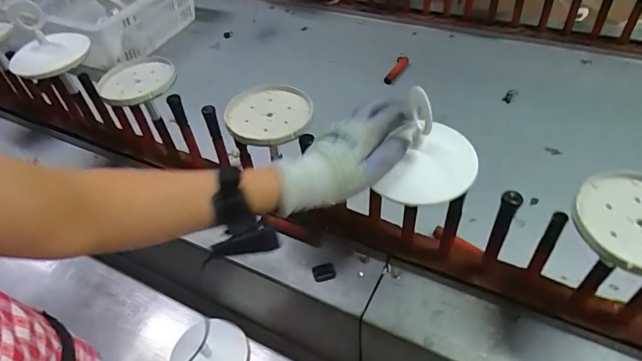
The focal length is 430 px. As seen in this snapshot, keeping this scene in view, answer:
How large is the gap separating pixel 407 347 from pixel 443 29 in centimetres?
74.9

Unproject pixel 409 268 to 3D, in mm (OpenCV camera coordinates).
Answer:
(120, 119, 579)

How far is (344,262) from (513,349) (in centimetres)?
23.2

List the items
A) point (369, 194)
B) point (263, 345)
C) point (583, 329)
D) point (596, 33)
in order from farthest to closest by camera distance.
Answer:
point (596, 33) > point (263, 345) > point (369, 194) > point (583, 329)

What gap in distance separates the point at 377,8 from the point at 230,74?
15.22 inches

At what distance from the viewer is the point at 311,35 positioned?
1038mm

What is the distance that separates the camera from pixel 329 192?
424 millimetres

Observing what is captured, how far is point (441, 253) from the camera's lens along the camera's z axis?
56.5cm

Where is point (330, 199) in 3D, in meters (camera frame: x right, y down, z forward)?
(0.010, 0.019, 0.431)

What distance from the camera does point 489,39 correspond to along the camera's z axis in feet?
3.17

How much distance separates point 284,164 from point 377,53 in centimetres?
60.4

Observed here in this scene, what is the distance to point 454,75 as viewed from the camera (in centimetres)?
97.2

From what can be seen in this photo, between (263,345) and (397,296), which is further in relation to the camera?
(263,345)

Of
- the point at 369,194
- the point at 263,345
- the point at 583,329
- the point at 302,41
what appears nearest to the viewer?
the point at 583,329

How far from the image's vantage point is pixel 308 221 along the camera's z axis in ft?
2.07

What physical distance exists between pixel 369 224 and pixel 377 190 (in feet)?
0.64

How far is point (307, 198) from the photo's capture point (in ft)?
1.40

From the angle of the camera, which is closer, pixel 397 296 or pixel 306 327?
pixel 397 296

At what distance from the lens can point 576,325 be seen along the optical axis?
0.50 m

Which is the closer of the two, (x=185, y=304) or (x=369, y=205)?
(x=369, y=205)

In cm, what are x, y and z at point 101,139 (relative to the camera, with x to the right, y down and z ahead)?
(-41.6, -7.7, 81.0)

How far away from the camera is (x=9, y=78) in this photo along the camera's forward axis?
81.3 centimetres

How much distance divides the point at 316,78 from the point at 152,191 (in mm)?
706
